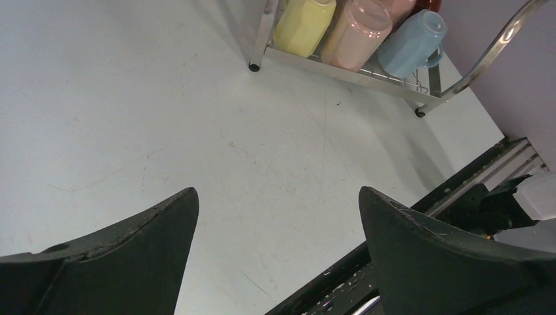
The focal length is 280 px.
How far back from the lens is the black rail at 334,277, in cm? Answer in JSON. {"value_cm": 48.2}
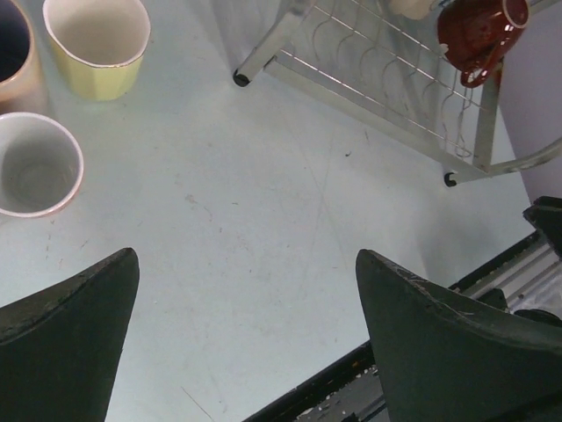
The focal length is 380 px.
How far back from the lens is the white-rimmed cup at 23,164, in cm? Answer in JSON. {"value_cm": 34.4}
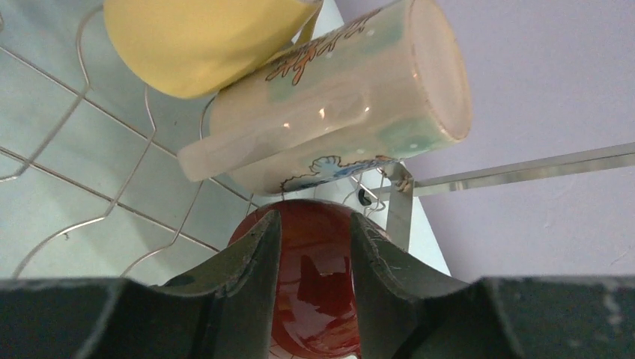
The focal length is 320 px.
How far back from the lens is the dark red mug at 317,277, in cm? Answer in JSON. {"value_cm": 13.9}
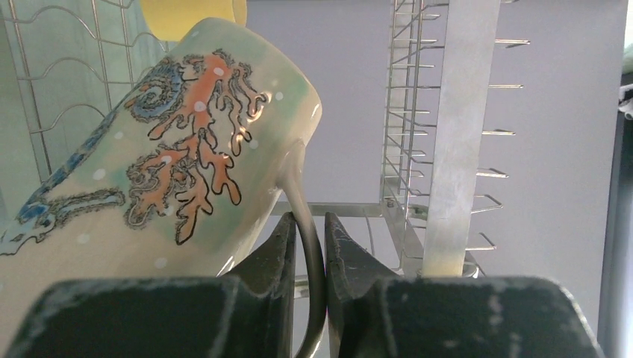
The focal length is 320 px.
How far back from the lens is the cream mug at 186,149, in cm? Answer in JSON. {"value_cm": 12.0}
